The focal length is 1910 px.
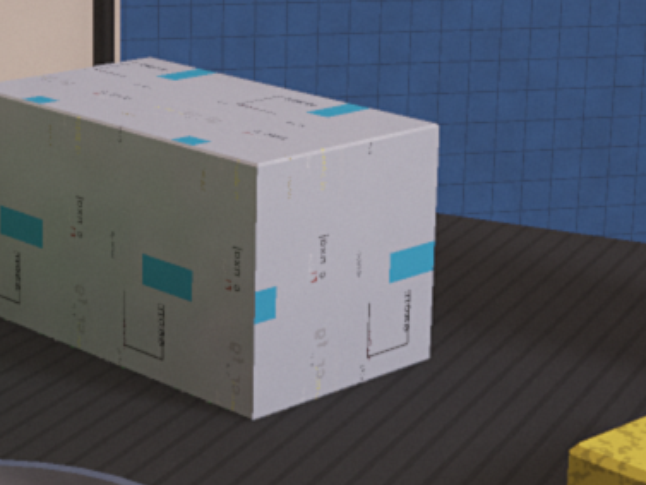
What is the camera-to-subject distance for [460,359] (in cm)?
59.9

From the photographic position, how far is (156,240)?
1.835 ft

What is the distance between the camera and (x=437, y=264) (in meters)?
0.694

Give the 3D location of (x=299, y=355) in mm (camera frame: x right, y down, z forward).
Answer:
(-7, 33, 553)

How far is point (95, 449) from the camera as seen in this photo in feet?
1.713

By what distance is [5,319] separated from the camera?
0.622 metres

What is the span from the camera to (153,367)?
572mm

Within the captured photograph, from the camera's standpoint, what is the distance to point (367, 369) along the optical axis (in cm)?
57.7

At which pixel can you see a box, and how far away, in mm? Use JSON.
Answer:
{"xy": [206, 228], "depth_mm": 543}

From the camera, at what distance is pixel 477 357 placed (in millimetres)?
601
